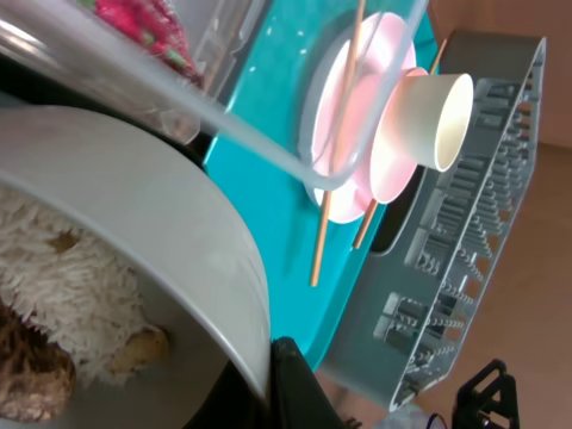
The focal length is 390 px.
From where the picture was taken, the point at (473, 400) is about 0.49 metres away.
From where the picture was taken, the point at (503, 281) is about 1.04 metres away.
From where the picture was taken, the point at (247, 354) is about 0.07 metres away.
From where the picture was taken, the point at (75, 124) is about 0.09 metres away.
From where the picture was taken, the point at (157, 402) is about 0.14 metres away.
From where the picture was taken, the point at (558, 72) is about 0.71 metres away.
